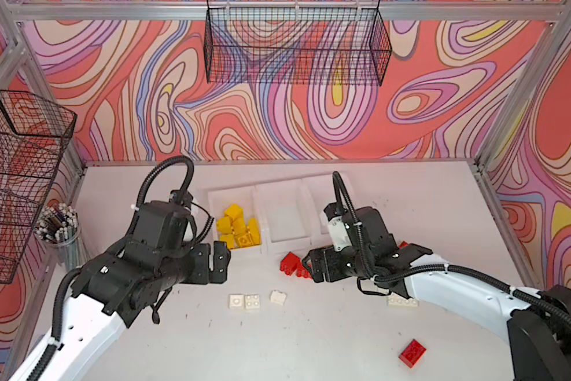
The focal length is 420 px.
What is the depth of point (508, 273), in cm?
102.5
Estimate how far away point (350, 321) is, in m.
0.923
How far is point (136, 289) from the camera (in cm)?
49.8
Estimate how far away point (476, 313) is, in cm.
54.1
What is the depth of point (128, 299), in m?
0.489
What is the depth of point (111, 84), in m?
1.090
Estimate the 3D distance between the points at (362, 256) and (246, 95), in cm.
60.9
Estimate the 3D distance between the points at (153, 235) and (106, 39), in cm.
66.6
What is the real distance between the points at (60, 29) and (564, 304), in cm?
107.9
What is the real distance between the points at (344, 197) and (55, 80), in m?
0.800
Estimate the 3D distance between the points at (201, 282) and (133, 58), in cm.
64.7
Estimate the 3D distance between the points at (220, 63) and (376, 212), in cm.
59.5
